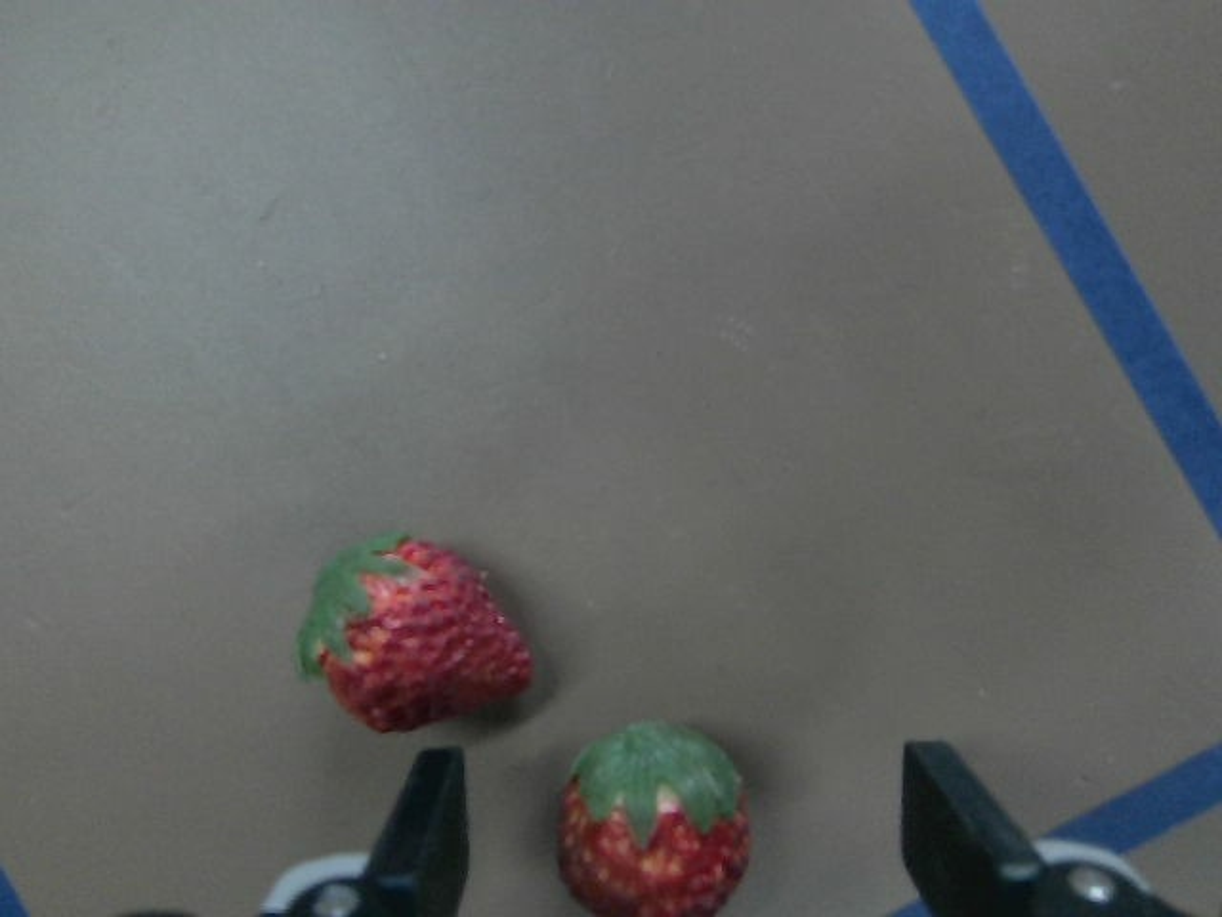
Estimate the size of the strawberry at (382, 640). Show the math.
Physical size ≈ 3.2 cm
Edges: (303, 672), (491, 598)
Apparent size = √((491 - 303)² + (672 - 598)²) = 202 px
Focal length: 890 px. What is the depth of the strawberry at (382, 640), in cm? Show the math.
Distance = focal length · physical size / apparent size = 890 · 3.2 / 202 = 14.1 cm
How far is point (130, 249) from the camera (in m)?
0.165
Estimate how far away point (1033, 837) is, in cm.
15.9
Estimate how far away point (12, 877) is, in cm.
17.2
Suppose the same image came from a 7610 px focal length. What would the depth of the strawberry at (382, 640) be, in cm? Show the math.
Distance = focal length · physical size / apparent size = 7610 · 3.2 / 202 = 120.6 cm
